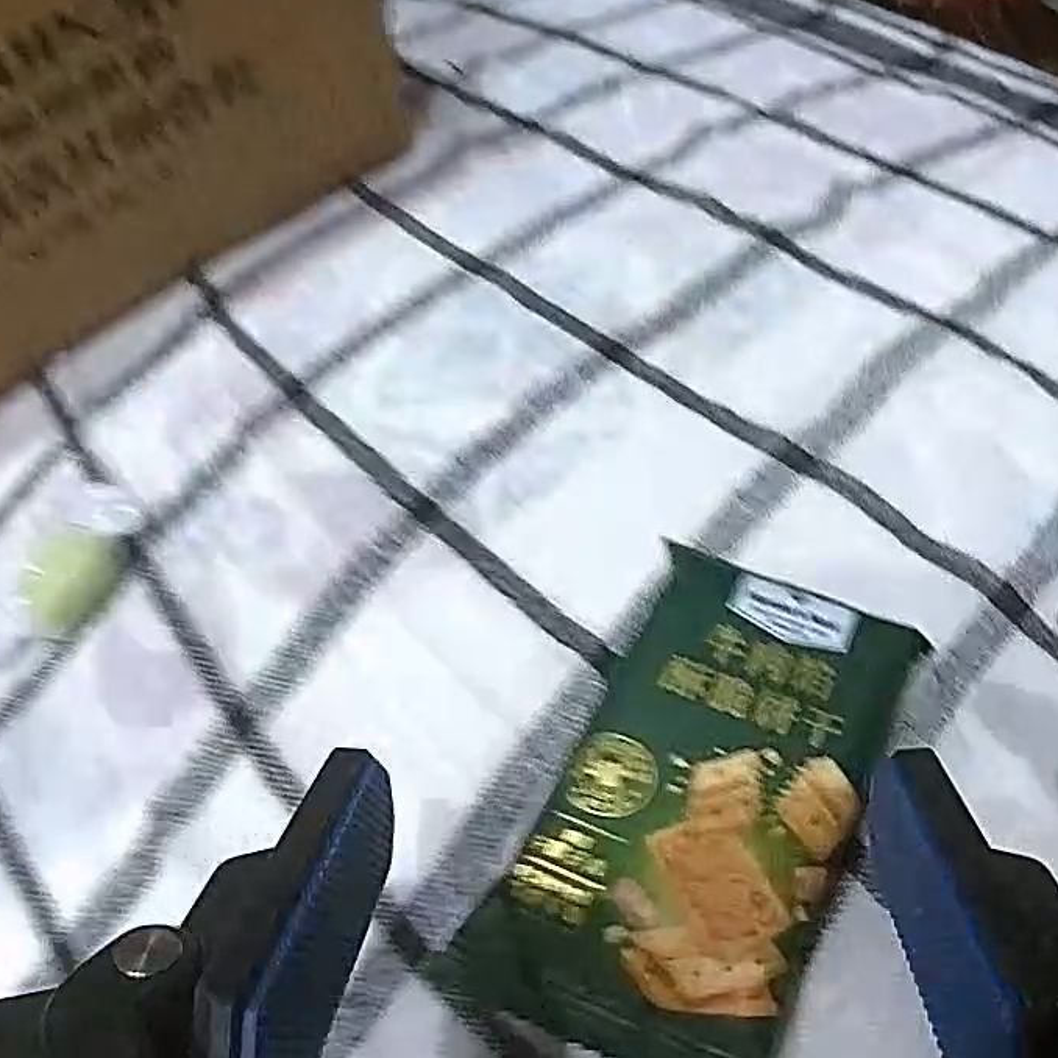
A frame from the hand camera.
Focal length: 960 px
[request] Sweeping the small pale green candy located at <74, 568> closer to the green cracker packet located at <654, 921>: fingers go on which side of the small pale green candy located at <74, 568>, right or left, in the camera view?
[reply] left
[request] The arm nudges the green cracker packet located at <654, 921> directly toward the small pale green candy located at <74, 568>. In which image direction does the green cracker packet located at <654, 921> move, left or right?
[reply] left
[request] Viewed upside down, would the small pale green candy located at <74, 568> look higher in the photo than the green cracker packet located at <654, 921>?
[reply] no
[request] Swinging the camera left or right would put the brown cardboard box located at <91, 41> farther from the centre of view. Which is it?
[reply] right
